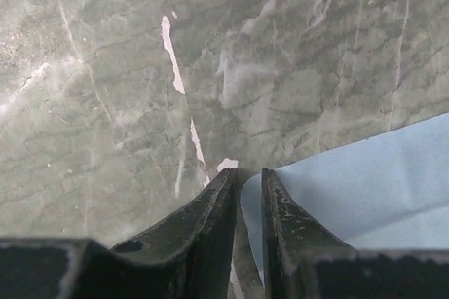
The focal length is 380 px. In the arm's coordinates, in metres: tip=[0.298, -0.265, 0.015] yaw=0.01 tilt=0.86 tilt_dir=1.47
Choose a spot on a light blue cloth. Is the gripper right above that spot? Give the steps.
Light blue cloth: at (445, 182)
Going straight down, the gripper lands at: (265, 178)
Gap right in the image: about 0.077 m
Gap up in the image: about -0.003 m
Image right, in the arm's axes = (cos(yaw), sin(yaw)) = (cos(0.01), sin(0.01)) = (1.000, 0.010)
Image up, in the arm's axes = (-sin(yaw), cos(yaw)) = (-0.010, 1.000)
Move = gap right * image right + gap up * image up = 0.077 * (1.000, 0.010) + (-0.003) * (-0.010, 1.000) = (0.077, -0.002) m
Goal = tip + move = (0.298, -0.265) + (0.077, -0.002) = (0.375, -0.267) m
Length of the move = sqrt(0.077^2 + (-0.002)^2) = 0.077 m
Lined up (within 0.02 m)? 0.077 >= 0.02, so no
